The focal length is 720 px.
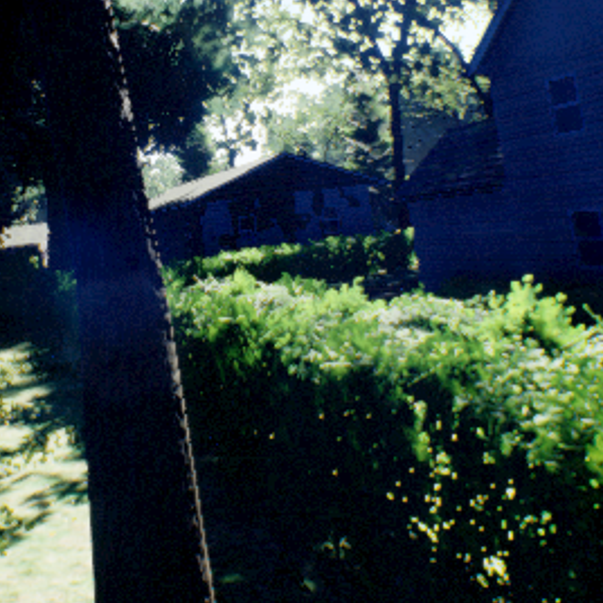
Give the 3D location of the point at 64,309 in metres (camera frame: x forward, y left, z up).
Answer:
(22.36, 7.55, -0.24)

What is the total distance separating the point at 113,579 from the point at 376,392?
7.52 feet

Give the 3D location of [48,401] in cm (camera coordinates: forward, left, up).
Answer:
(1541, 545, -209)

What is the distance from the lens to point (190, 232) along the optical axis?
3957 cm

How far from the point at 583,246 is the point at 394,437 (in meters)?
16.5

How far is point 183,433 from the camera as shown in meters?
4.93

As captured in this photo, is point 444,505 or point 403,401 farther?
point 403,401

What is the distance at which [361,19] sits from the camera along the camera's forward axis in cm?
3810

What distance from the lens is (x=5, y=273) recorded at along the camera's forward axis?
2759cm

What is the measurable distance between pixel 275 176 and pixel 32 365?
22.2 m

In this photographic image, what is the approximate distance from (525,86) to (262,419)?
16033mm

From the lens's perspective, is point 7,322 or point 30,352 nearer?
point 30,352

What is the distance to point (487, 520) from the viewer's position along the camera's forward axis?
492 cm

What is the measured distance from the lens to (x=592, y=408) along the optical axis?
162 inches

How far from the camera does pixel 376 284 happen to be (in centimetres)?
3132

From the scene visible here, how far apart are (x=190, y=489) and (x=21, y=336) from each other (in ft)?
74.5

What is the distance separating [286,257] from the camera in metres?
34.0

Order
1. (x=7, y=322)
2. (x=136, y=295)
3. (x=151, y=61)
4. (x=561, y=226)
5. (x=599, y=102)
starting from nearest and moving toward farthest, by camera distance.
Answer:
(x=136, y=295), (x=599, y=102), (x=561, y=226), (x=7, y=322), (x=151, y=61)

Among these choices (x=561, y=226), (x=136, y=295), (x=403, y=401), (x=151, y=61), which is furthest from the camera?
(x=151, y=61)

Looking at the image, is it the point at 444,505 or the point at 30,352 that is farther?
the point at 30,352

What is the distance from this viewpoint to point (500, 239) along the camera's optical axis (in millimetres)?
22926

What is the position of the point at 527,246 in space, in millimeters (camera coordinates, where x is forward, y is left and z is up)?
(22015, -6253, 1775)

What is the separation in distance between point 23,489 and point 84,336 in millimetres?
6419
